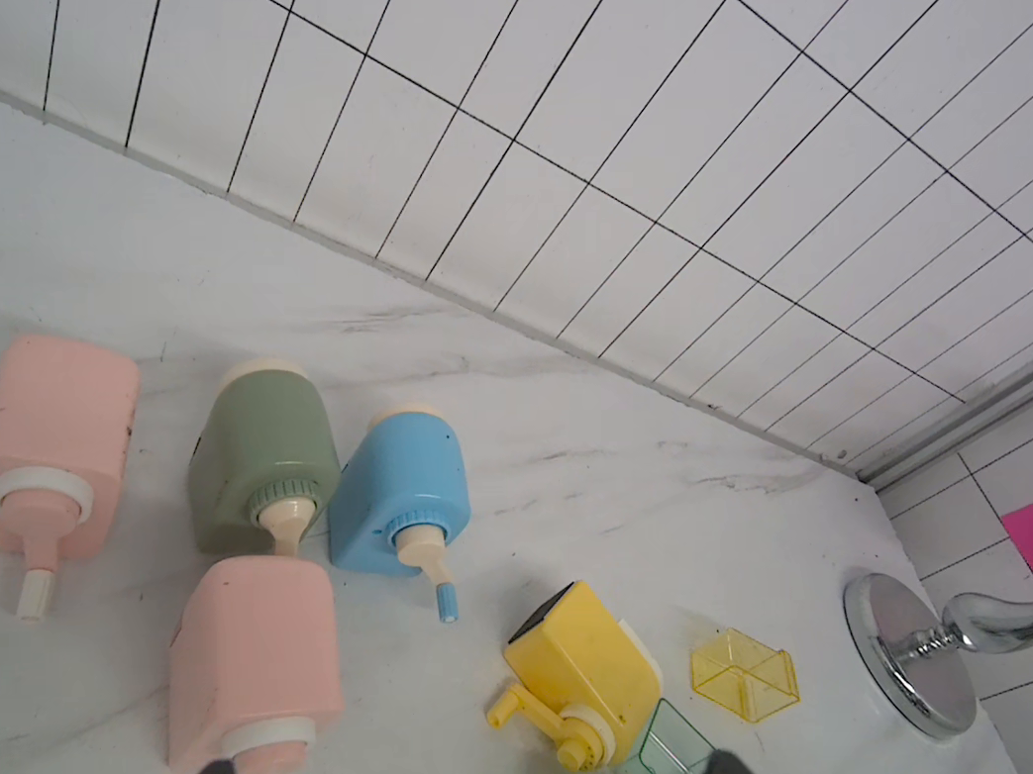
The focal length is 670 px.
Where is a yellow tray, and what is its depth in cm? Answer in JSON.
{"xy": [744, 675], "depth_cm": 46.6}
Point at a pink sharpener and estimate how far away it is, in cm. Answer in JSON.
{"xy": [52, 435], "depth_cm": 26.2}
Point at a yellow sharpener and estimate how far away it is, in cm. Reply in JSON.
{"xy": [582, 667], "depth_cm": 38.1}
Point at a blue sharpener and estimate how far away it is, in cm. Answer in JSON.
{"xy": [402, 487], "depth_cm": 34.0}
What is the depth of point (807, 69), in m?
0.51
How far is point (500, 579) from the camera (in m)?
0.45
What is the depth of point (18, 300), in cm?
37.3
